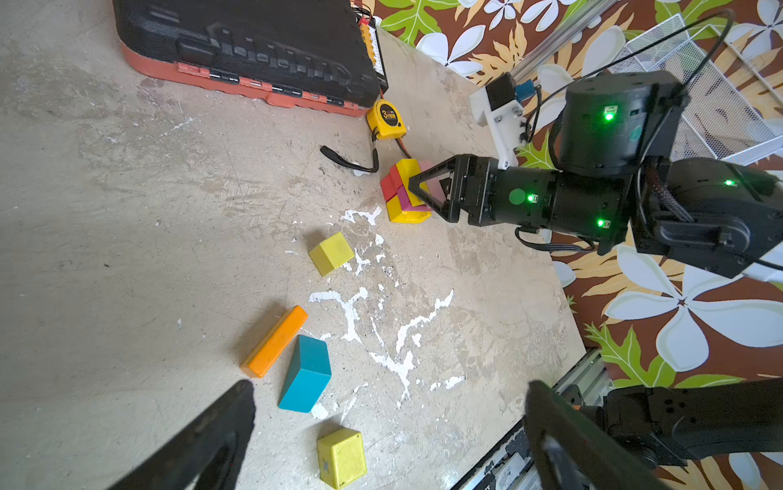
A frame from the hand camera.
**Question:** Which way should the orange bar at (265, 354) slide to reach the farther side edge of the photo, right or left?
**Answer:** right

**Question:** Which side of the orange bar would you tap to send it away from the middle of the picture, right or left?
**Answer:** right

